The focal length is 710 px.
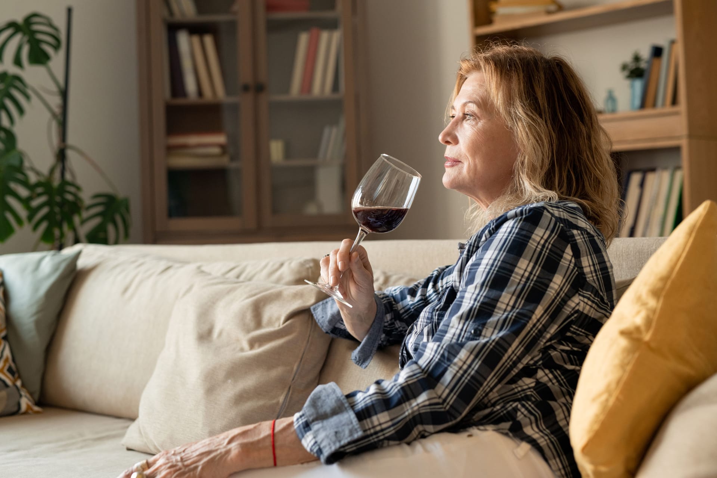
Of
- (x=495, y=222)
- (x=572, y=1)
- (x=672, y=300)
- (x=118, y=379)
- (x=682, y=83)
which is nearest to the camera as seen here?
(x=672, y=300)

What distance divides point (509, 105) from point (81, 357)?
4.17 feet

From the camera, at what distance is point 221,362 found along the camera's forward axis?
1.37 meters

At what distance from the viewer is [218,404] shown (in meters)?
1.33

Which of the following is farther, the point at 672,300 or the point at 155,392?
the point at 155,392

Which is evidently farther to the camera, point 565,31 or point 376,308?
point 565,31

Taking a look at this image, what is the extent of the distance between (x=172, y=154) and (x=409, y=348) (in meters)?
2.31

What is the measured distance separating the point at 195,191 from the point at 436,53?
132 cm

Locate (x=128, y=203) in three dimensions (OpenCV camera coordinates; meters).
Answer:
(-1.03, -0.16, 3.17)

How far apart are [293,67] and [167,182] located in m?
0.77

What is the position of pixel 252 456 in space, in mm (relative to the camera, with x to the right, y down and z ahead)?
(-141, 290, 944)

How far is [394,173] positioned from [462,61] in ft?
1.06

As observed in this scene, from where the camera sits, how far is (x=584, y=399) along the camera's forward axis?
0.79 metres

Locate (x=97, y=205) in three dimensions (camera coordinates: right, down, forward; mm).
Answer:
(-1108, -143, 3008)

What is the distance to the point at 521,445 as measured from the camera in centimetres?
91

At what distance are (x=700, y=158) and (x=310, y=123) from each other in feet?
5.29

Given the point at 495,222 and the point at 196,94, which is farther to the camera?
the point at 196,94

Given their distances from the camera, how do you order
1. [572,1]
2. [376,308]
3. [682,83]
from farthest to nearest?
[572,1] → [682,83] → [376,308]

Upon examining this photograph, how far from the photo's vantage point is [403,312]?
1334 millimetres

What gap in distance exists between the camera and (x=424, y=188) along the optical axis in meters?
3.51

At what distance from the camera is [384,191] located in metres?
1.12

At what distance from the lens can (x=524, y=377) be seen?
961mm

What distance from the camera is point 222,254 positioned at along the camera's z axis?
2.01 metres
